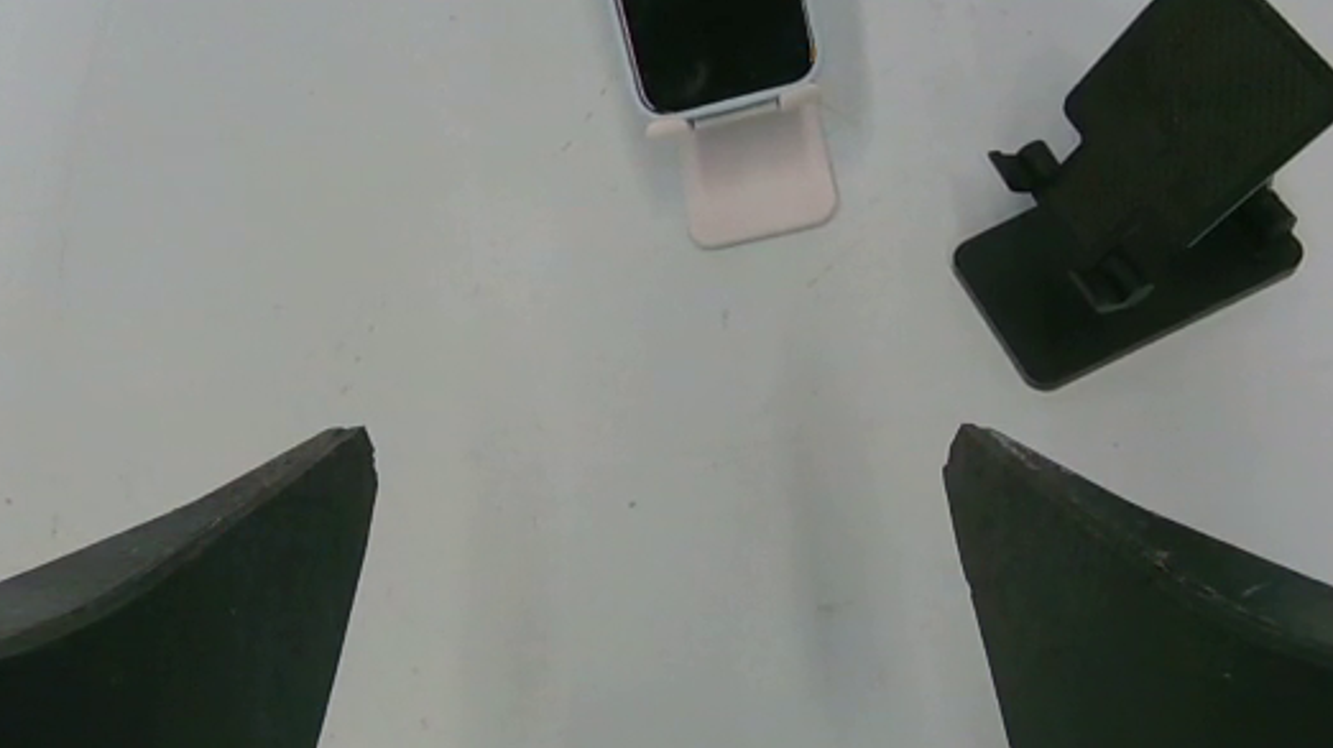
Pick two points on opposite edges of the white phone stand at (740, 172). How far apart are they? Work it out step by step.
Real size: about 6.4 cm
Edges: (686, 184), (826, 153)
Size in pixels = sqrt((826 - 686)^2 + (184 - 153)^2) = 143 px
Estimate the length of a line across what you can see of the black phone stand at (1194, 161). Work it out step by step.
Real size: about 14.8 cm
Edges: (1006, 348), (1309, 49)
Size in pixels = sqrt((1309 - 1006)^2 + (348 - 49)^2) = 426 px
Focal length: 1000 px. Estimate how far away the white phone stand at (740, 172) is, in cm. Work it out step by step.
Distance = focal length * real size / size in pixels = 1000 * 6.4 / 143 = 44.8 cm
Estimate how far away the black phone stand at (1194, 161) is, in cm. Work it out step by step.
Distance = focal length * real size / size in pixels = 1000 * 14.8 / 426 = 34.7 cm
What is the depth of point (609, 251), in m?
0.454
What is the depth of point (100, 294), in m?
0.517
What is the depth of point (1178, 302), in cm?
37.8
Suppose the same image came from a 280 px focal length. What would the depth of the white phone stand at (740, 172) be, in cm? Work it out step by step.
Distance = focal length * real size / size in pixels = 280 * 6.4 / 143 = 12.5 cm
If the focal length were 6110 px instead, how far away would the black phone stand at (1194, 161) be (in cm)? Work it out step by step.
Distance = focal length * real size / size in pixels = 6110 * 14.8 / 426 = 212.3 cm
